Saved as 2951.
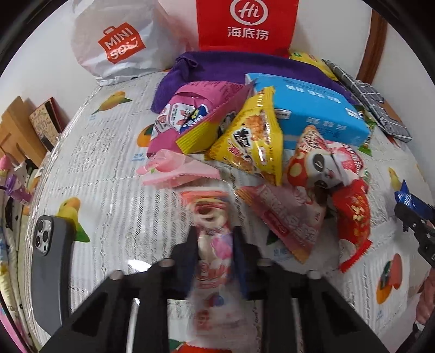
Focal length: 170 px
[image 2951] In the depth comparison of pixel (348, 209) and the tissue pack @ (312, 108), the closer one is pixel (348, 209).
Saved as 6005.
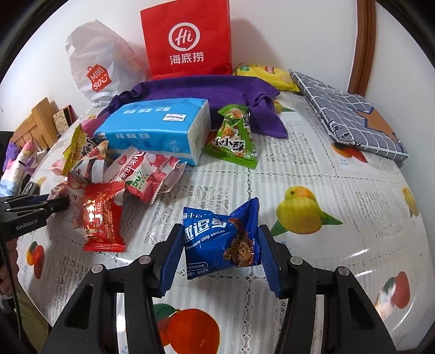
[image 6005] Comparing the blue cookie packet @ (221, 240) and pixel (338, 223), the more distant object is pixel (338, 223).
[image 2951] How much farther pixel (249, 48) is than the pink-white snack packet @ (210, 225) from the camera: 6.8 inches.
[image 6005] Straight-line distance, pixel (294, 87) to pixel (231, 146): 12.9 inches.
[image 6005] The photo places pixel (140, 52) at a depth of 14.1 inches.
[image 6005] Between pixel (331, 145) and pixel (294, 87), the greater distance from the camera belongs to pixel (294, 87).
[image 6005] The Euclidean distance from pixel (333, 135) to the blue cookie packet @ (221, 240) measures 10.1 inches.
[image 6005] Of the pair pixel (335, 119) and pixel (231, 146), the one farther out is pixel (335, 119).
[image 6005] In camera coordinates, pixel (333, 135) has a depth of 8.9 inches.
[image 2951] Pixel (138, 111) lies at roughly 8.5 inches from the camera.
